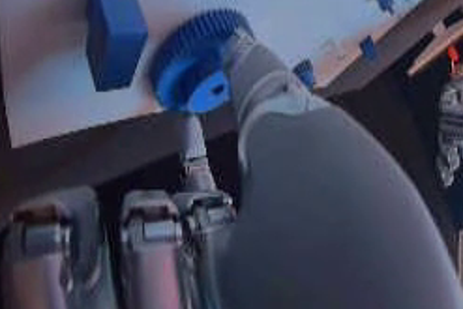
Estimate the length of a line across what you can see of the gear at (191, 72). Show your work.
Actual size ≈ 4.6 cm
Edge pixels: (180, 110), (212, 11)
Size in pixels = √((212 − 180)² + (110 − 11)²) = 104 px
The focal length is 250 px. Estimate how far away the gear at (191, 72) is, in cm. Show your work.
Distance = focal length × actual size ÷ size in pixels = 250 × 4.6 ÷ 104 = 11.1 cm
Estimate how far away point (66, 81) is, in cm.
8.6
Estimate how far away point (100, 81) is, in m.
0.065
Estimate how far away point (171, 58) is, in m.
0.104
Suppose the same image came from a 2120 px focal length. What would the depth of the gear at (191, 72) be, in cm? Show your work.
Distance = focal length × actual size ÷ size in pixels = 2120 × 4.6 ÷ 104 = 93.8 cm
